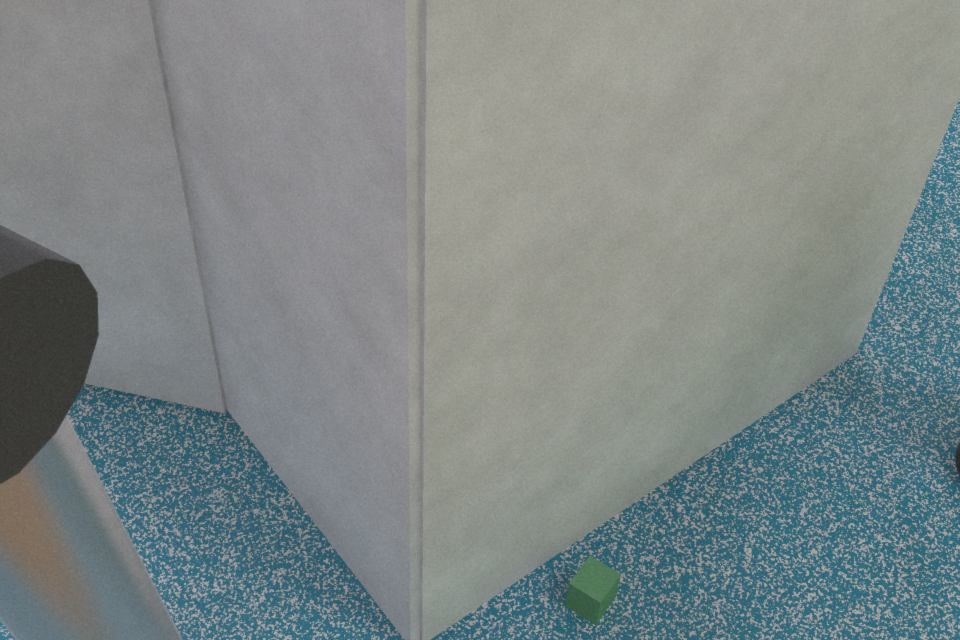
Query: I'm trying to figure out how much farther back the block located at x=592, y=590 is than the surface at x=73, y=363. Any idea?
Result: 544 millimeters.
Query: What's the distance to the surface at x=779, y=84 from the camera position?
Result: 777 millimeters.
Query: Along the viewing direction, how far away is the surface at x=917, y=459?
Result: 1107 millimeters.
